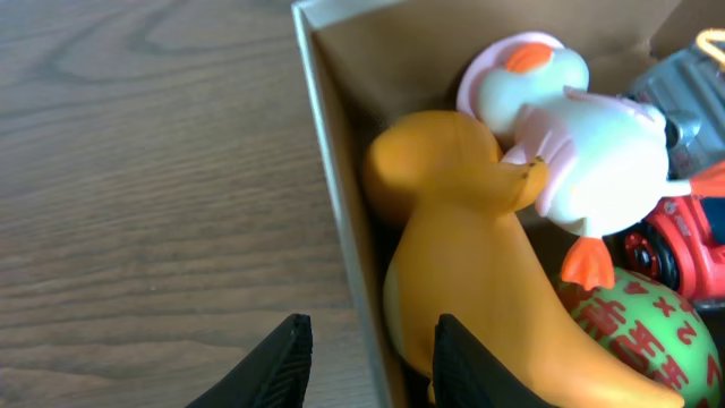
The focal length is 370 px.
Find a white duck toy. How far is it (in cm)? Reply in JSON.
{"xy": [593, 134], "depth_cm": 13.3}
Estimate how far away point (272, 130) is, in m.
0.246
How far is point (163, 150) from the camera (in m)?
0.258
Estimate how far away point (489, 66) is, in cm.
17.8
